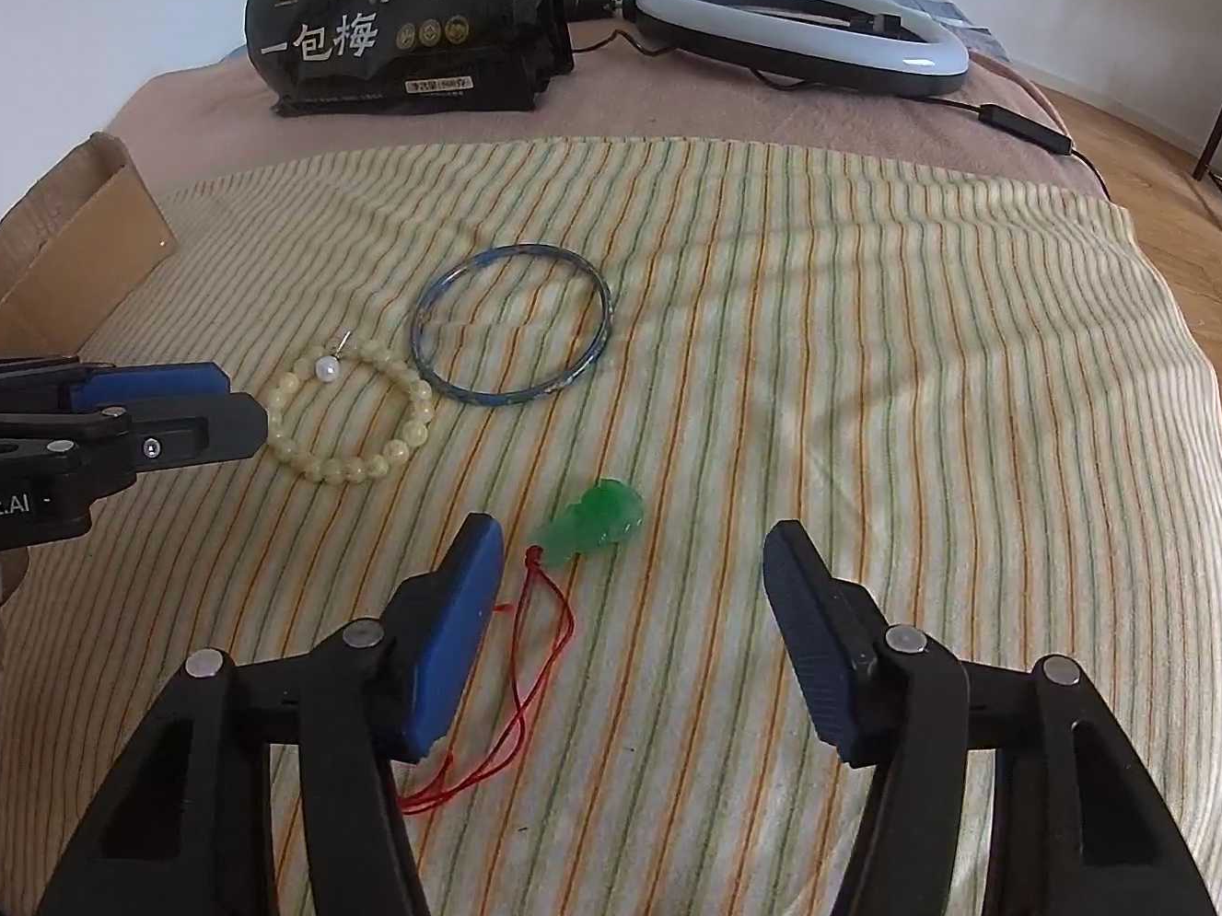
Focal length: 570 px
- length estimate for the green pendant at [596, 516]: 3.0 centimetres
- the green pendant at [596, 516] width: 1.6 centimetres
- closer to viewer the pearl earring at [329, 369] vs the black snack bag at [402, 5]: the pearl earring
